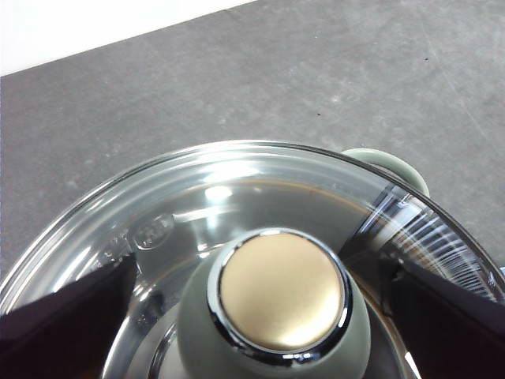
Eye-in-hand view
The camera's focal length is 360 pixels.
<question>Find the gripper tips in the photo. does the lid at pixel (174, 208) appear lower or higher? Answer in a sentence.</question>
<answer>The lid at pixel (174, 208) is higher in the photo.</answer>
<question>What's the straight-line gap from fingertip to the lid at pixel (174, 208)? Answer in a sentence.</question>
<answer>Right now, the lid at pixel (174, 208) is 9.6 cm from the gripper tips.</answer>
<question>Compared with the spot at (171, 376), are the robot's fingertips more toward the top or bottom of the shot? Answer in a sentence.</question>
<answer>The robot's fingertips are nearer the top of the shot than the spot at (171, 376).</answer>
